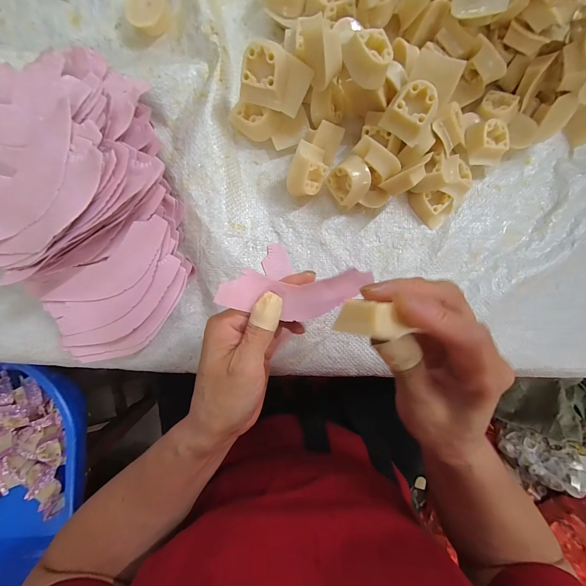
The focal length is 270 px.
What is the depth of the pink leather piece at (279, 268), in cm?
19.2
